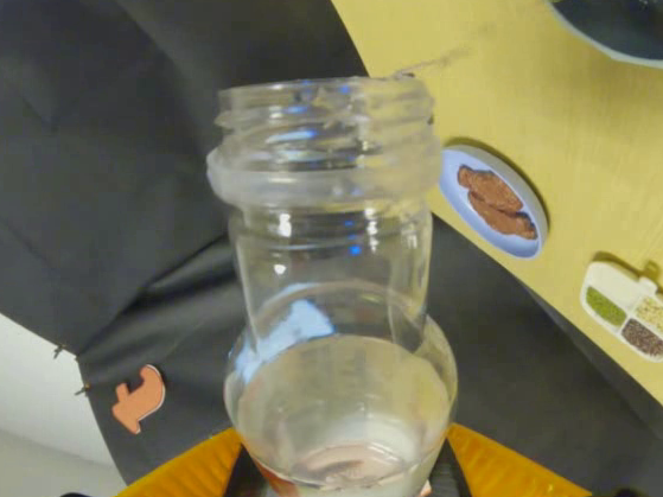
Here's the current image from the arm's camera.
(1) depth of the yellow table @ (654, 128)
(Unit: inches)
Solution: Approximately 7.8 in.
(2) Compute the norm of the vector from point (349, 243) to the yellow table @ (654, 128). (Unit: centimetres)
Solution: That's roughly 28.3 cm.
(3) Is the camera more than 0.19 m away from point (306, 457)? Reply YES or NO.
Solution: NO
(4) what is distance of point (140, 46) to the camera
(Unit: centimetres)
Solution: Roughly 60.5 cm from the viewpoint.
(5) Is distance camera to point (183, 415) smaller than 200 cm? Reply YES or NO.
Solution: YES
